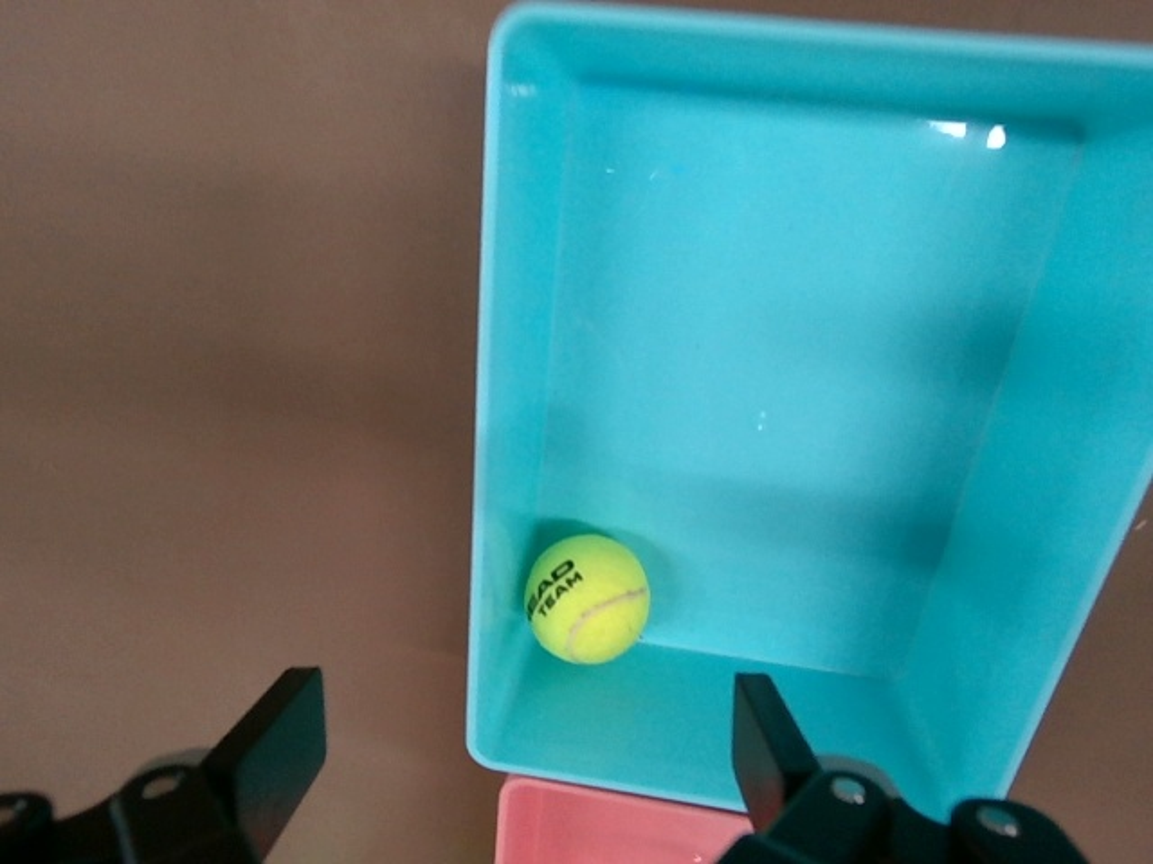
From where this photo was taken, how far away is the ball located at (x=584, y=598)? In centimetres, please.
34.6
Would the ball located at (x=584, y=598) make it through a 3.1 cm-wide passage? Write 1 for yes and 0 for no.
0
